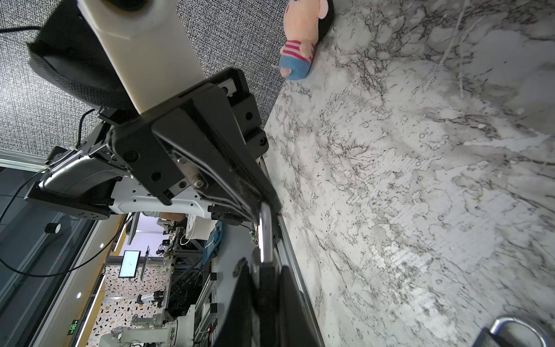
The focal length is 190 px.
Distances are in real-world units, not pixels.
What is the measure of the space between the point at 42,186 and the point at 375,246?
48.9 cm

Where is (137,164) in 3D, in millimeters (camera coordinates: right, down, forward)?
(-82, -1, 120)

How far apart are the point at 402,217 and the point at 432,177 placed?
0.167 feet

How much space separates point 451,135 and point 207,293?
930 millimetres

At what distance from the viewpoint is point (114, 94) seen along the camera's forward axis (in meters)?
0.162

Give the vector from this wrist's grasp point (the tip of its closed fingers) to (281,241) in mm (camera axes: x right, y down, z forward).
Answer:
(27, 106, 340)

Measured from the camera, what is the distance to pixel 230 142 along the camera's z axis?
0.103 meters

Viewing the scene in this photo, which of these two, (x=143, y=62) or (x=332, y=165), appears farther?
(x=332, y=165)

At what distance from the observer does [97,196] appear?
363 millimetres

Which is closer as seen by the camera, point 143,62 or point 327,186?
point 143,62

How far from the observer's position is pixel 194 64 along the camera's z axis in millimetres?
126

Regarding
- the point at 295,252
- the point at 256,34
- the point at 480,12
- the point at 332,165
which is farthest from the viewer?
the point at 256,34

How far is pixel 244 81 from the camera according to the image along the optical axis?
0.506 feet

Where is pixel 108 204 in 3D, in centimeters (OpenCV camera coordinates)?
(-30.9, 6.9, 37.2)

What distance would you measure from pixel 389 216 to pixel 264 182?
21.1 centimetres

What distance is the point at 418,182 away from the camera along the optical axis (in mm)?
214

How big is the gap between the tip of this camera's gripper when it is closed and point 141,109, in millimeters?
117

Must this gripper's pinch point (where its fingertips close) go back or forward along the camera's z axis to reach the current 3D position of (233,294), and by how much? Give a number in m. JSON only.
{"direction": "back", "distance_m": 0.020}

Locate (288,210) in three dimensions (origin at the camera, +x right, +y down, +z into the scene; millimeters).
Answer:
(43, 90, 430)

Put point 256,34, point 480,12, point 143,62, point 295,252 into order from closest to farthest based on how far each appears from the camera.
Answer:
point 143,62 → point 480,12 → point 295,252 → point 256,34

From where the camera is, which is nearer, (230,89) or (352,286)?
(230,89)

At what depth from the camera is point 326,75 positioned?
16.07 inches

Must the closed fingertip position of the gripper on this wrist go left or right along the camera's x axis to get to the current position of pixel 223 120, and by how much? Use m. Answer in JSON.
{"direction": "left", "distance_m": 0.025}

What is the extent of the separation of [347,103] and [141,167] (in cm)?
32.3

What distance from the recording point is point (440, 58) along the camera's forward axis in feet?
0.724

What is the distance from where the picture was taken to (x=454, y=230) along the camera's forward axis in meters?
0.181
